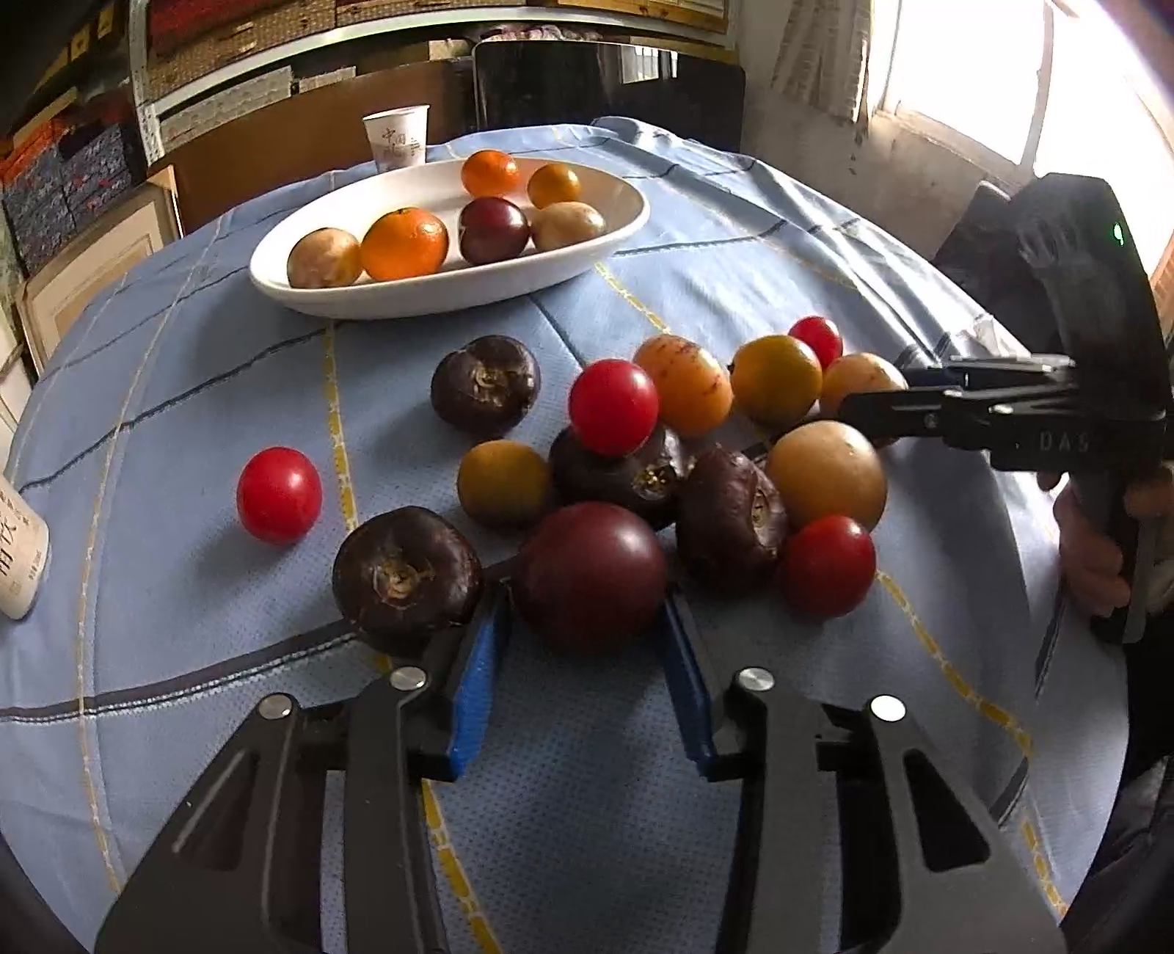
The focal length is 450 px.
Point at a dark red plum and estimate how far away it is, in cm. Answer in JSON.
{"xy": [591, 577], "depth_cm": 9.9}
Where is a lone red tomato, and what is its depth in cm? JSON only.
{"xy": [279, 494], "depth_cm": 11.9}
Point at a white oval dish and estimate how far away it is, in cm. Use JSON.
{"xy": [441, 294], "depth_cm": 17.5}
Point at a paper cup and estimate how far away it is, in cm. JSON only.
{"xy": [397, 140], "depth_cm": 34.3}
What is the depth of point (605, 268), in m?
0.25
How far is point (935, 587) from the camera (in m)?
0.13
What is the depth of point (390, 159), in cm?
36.1
